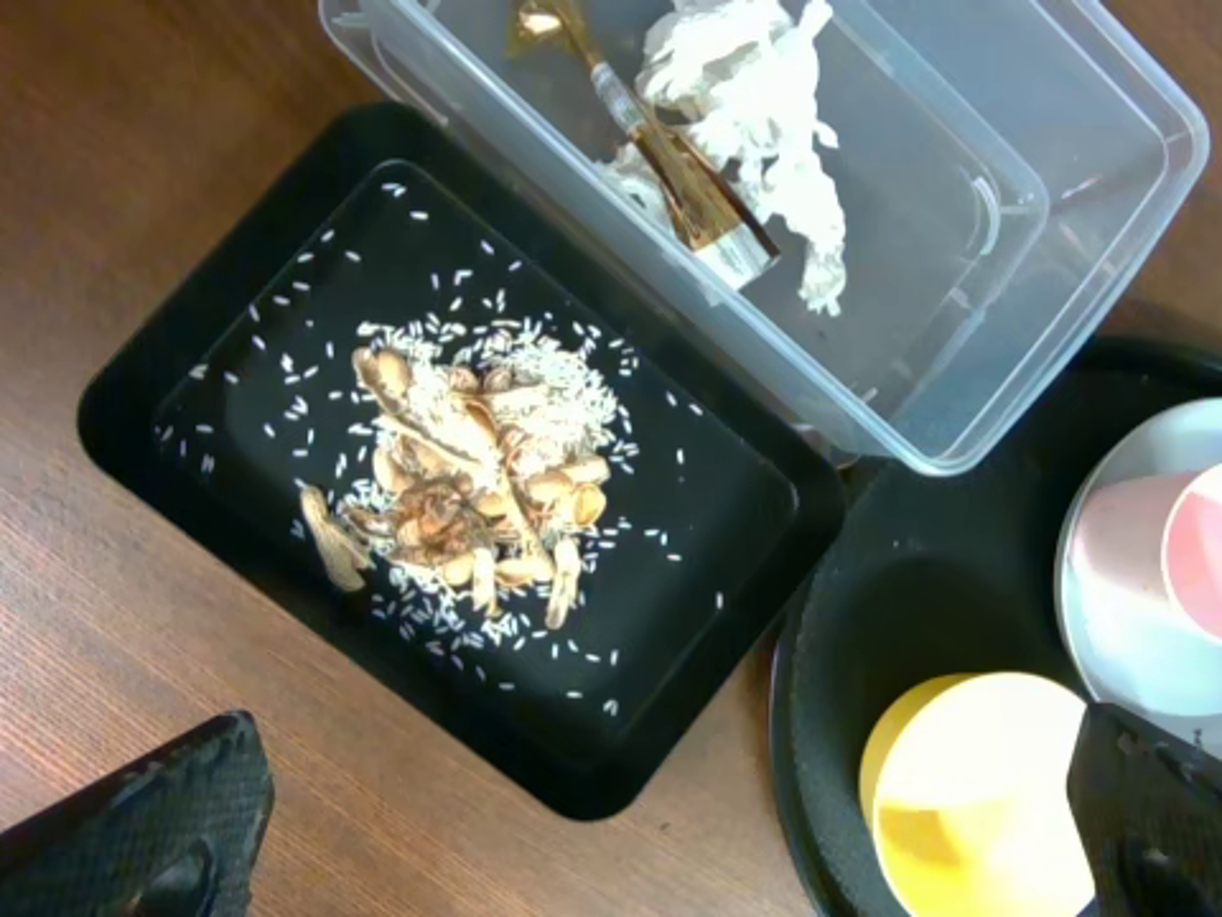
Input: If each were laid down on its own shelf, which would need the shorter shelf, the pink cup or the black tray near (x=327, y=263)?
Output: the pink cup
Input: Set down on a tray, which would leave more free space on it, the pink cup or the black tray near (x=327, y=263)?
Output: the pink cup
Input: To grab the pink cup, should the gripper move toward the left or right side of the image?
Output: right
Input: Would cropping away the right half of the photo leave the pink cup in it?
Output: no
